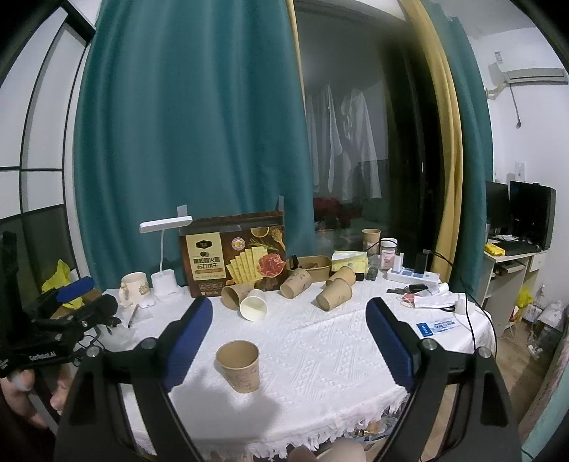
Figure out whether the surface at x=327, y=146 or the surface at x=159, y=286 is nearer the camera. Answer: The surface at x=159, y=286.
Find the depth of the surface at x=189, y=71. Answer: Around 545 mm.
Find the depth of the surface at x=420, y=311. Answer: Around 495 mm.
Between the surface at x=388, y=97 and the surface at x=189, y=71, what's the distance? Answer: Around 1224 mm.
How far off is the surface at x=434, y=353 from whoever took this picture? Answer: Around 62 mm.
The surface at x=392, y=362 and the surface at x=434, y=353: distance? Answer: Around 21 mm.
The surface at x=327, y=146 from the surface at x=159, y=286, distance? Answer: Around 1106 mm.
